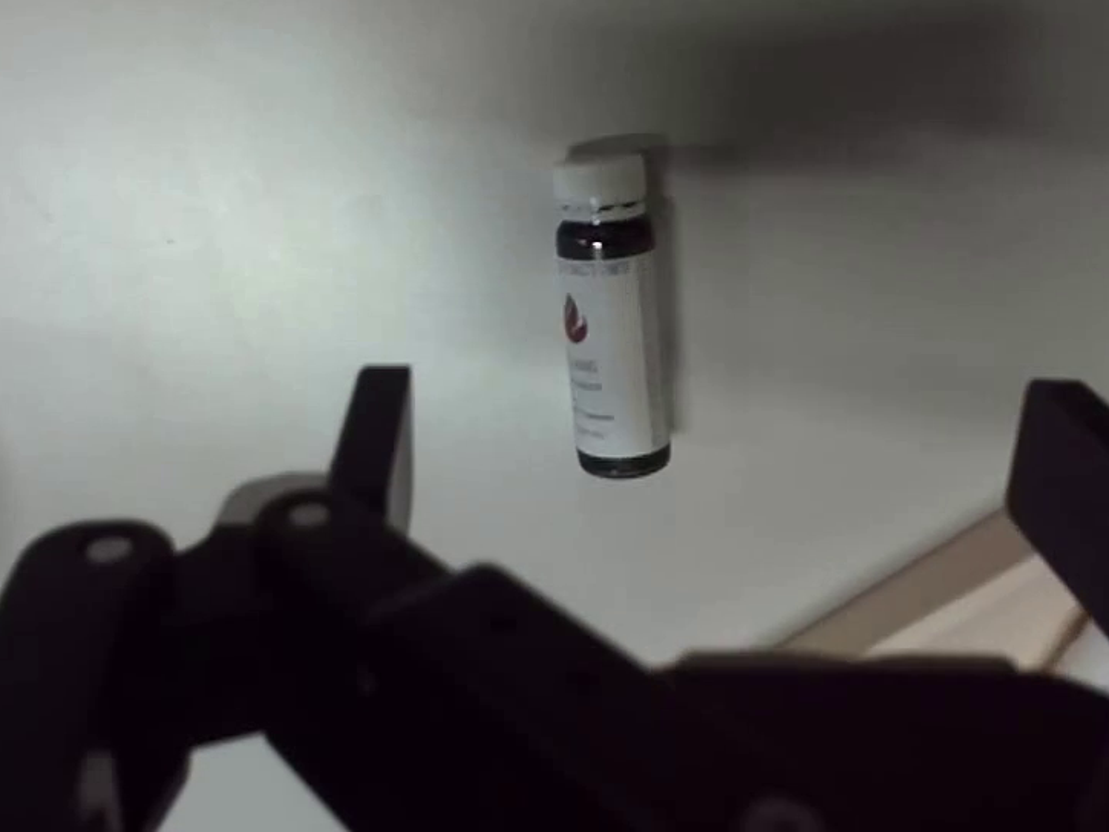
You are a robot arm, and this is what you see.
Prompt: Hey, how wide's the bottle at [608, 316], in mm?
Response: 23 mm

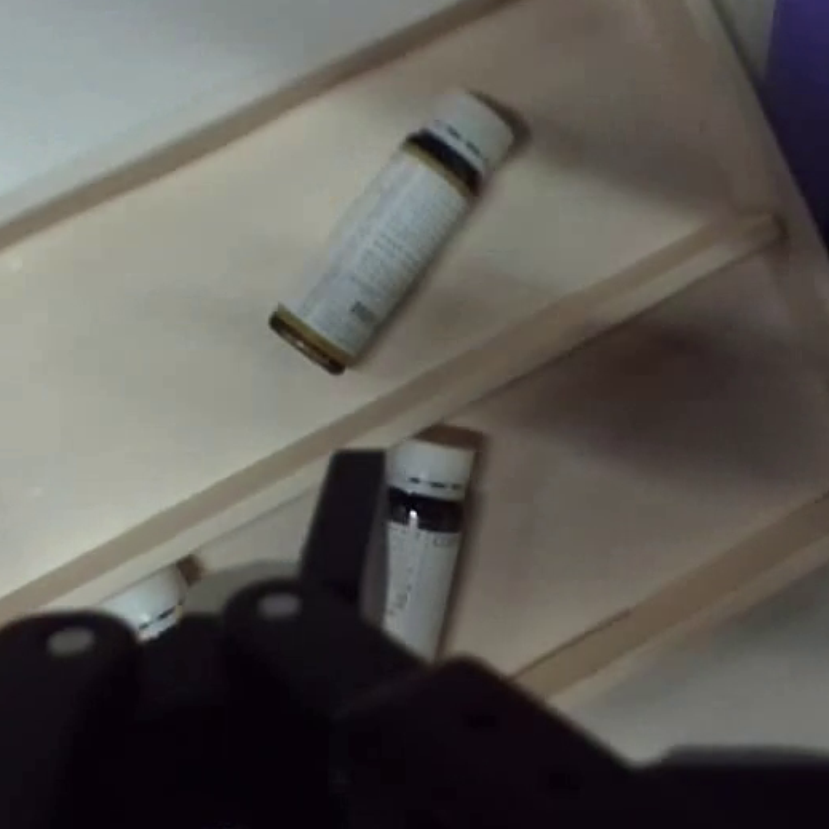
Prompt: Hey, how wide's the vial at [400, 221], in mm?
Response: 24 mm

